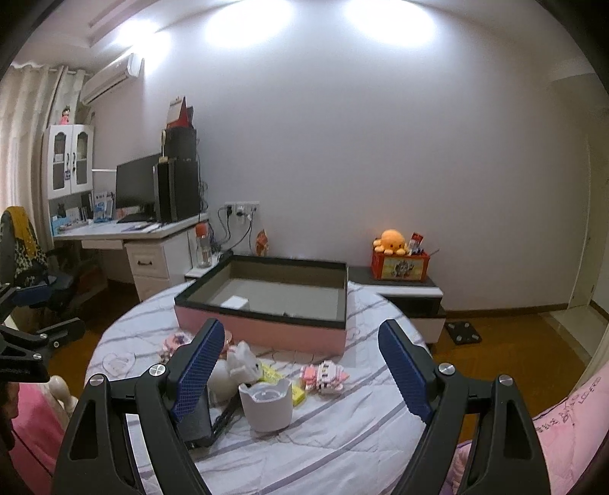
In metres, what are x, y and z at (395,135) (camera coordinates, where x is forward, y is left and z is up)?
(1.203, -0.581, 0.764)

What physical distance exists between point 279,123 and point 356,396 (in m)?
1.452

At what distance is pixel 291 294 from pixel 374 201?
1085mm

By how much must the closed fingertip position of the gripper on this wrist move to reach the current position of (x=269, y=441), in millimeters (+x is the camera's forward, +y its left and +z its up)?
(54, 32, -143)

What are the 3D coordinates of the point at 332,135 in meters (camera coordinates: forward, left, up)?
(1.257, -0.197, 0.750)

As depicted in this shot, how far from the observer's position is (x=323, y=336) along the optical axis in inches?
12.22

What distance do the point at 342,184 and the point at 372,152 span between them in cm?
27.6

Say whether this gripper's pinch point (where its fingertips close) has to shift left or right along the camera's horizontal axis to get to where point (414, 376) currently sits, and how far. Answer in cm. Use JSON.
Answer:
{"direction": "right", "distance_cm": 4.0}

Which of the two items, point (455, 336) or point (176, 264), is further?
point (455, 336)

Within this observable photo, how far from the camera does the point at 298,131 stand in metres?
1.273

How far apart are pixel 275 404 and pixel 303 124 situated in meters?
1.433

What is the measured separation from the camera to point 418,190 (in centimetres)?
129.4

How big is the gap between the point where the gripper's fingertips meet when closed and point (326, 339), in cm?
19.9

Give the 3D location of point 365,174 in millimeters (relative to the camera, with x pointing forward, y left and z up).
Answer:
(1313, -398, 519)

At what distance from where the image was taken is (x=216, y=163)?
1397 millimetres

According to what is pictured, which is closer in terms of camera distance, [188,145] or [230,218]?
[188,145]

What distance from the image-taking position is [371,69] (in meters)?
1.063

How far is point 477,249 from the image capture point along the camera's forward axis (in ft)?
4.414

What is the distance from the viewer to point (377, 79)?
3.557ft

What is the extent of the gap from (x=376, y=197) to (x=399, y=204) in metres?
0.152

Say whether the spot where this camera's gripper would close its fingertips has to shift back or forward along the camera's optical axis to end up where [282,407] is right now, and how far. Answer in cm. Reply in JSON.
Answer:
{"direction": "forward", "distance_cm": 6.7}

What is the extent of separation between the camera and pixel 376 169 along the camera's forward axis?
50.88 inches

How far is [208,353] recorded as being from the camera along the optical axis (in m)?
0.090

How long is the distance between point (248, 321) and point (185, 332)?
0.127 metres
